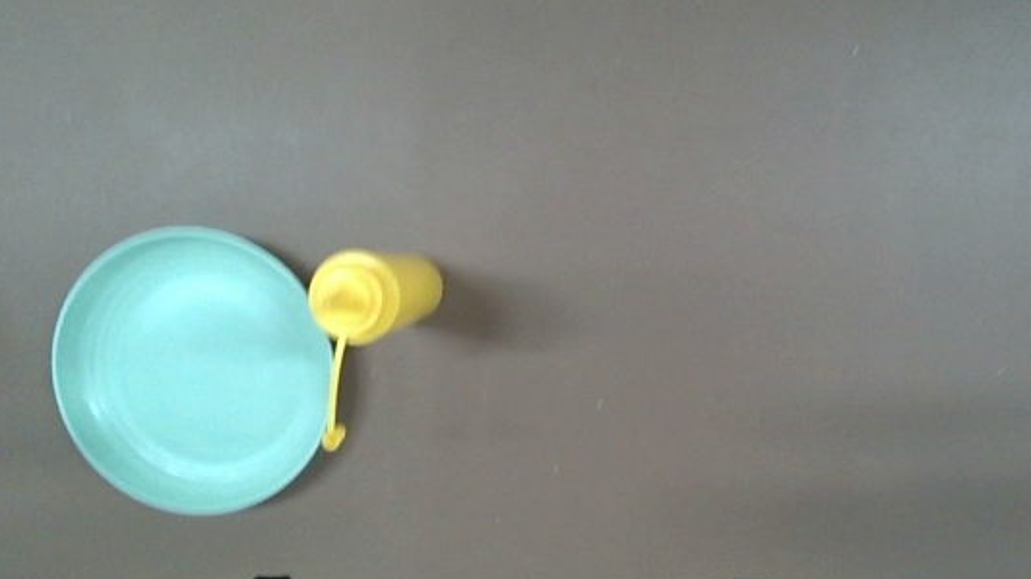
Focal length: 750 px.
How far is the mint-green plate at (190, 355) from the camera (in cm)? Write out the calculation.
Actual size: about 20.0 cm
Edges: (179, 511), (201, 229)
Size in the image = sqrt((201 - 179)^2 + (511 - 229)^2) = 283 px
Depth = focal length * actual size / size in the image = 750 * 20.0 / 283 = 53.0 cm
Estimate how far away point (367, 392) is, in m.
0.538
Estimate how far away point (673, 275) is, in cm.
52.1
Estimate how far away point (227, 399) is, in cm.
53.6
